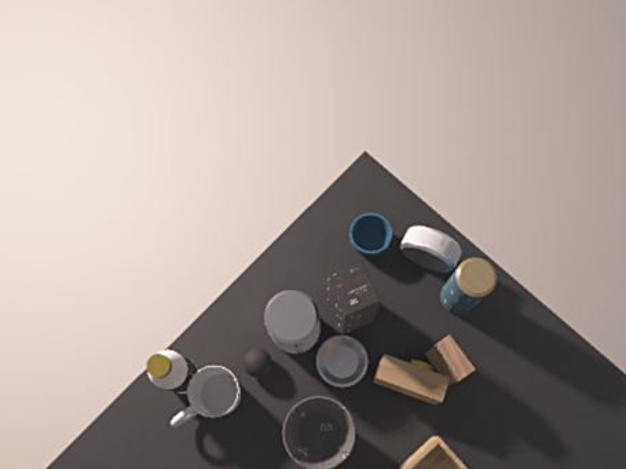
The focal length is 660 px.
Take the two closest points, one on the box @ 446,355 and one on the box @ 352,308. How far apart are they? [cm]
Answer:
9.0 centimetres
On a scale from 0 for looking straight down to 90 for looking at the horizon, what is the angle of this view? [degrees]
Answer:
17 degrees
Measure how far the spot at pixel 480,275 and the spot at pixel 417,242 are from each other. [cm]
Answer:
11.1 centimetres
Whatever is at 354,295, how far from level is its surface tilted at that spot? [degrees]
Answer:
0 degrees
